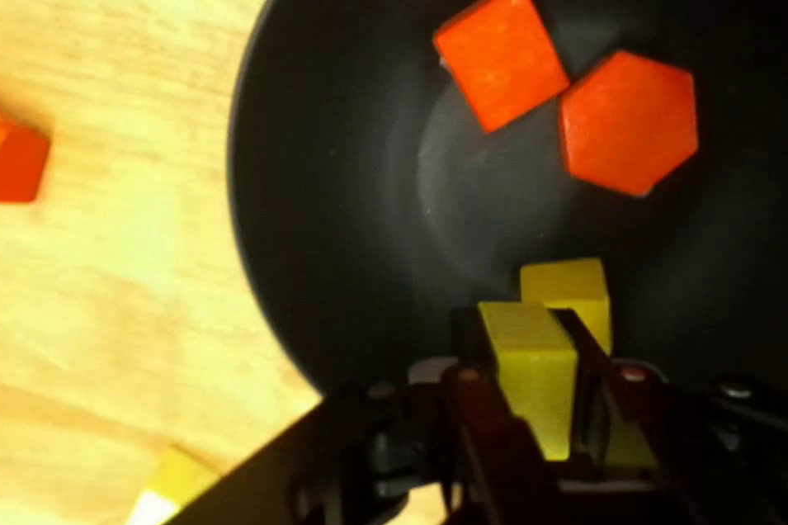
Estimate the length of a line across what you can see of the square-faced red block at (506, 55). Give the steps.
Physical span ≈ 2.7 cm
Edges: (457, 84), (546, 33)
Span in pixels = √((546 − 457)² + (84 − 33)²) = 103 px
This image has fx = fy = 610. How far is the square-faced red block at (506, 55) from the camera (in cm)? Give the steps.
Distance from the camera = focal length × physical span ÷ span in pixels = 610 × 2.7 ÷ 103 = 16.0 cm
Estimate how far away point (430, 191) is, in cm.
20.8
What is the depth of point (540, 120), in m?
0.195
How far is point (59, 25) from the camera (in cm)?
21.5
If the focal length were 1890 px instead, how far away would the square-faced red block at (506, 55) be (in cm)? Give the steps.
Distance from the camera = focal length × physical span ÷ span in pixels = 1890 × 2.7 ÷ 103 = 49.5 cm
